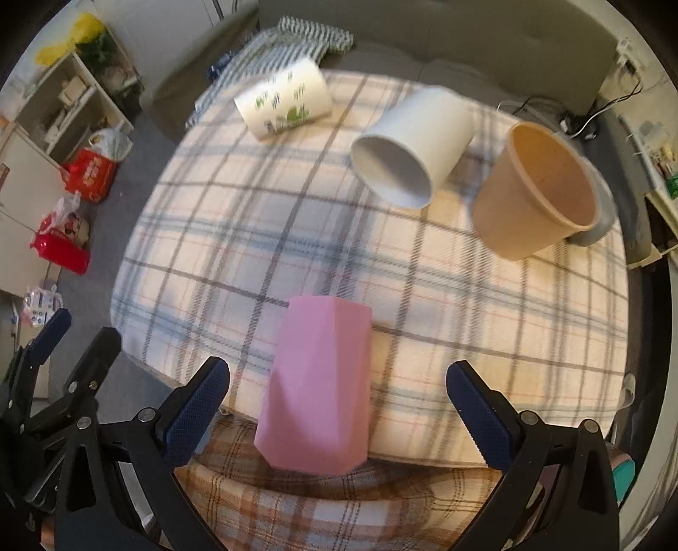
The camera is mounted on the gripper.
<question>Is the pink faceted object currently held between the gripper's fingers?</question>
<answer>No, the pink faceted object is not held by the gripper.</answer>
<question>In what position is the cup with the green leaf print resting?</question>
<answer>Lying on its side</answer>
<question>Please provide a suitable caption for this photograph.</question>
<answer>Several cups are arranged on a table with a plaid cloth, viewed from above a black robotic gripper.</answer>
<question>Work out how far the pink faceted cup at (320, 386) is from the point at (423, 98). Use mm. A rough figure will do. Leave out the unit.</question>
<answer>213</answer>
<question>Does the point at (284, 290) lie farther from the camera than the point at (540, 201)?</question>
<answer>yes</answer>
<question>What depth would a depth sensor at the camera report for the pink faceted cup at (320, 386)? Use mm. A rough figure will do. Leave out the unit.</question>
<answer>122</answer>
